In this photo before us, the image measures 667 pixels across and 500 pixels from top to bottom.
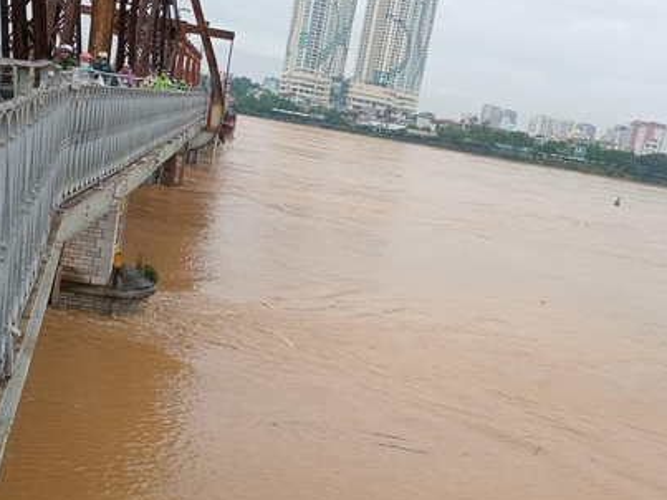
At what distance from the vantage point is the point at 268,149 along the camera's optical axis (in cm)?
7132

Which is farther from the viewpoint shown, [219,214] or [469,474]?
[219,214]

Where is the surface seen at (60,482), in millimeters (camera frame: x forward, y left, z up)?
(9314, 2840, -2423)

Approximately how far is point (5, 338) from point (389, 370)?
1161 centimetres

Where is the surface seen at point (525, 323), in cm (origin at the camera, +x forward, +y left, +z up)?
(2189, -448, -173)

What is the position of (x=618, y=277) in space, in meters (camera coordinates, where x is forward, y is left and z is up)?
(33.41, -10.06, -0.98)

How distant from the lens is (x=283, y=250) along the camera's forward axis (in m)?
25.2

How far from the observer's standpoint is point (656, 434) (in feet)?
50.3

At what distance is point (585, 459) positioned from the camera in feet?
44.0

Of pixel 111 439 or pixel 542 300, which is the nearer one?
pixel 111 439

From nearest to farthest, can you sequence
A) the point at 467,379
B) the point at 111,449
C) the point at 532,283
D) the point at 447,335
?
the point at 111,449, the point at 467,379, the point at 447,335, the point at 532,283

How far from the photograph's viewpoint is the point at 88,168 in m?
8.59

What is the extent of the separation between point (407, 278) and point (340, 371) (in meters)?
9.88

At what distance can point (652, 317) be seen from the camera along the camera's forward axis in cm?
2643

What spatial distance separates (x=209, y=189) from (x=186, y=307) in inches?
774

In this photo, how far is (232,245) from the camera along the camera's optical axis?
24.3 meters

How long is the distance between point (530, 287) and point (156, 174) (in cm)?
1413

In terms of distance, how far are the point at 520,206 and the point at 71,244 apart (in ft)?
156

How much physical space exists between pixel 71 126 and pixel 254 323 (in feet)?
31.7

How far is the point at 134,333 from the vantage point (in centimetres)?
1438

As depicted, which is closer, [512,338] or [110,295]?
[110,295]

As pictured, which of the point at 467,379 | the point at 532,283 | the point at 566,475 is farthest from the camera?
the point at 532,283

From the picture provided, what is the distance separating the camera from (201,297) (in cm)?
1791
